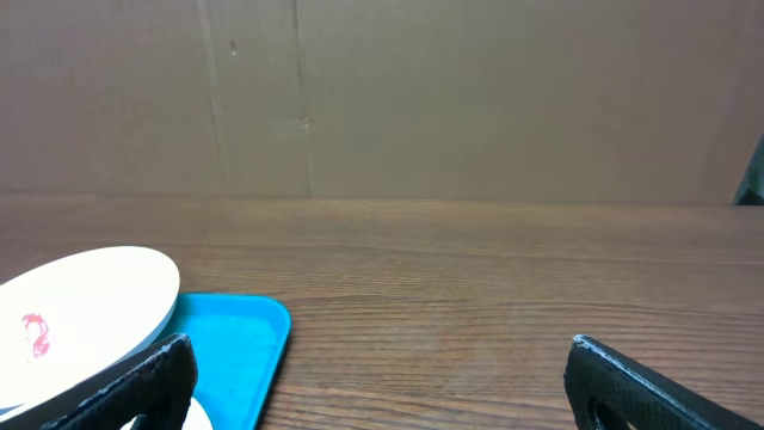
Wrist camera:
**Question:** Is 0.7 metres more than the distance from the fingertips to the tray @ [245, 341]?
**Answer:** yes

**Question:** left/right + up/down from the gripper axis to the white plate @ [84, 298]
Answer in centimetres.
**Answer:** left by 30.0 centimetres and down by 16.8 centimetres

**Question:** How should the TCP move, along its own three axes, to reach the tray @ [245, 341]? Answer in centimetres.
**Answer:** left by 12.2 centimetres, down by 17.9 centimetres and forward by 19.8 centimetres

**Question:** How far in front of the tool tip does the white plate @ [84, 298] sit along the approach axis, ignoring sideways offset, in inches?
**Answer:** ~9.6 inches

